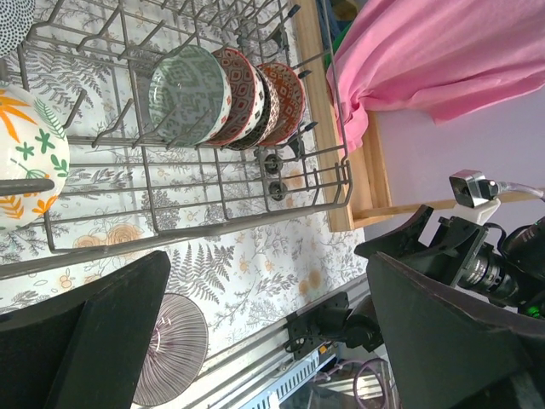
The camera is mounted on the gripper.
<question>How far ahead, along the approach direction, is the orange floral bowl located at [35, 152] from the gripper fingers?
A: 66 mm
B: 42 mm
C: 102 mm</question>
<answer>C: 102 mm</answer>
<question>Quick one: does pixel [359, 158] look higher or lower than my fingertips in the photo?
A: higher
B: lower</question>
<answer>A: higher</answer>
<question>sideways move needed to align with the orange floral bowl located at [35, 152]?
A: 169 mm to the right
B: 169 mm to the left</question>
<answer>B: 169 mm to the left</answer>
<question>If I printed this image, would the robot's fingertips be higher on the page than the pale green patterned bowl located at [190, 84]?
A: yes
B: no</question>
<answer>B: no</answer>
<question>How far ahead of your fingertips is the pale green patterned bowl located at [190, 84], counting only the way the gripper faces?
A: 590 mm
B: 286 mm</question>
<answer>B: 286 mm</answer>
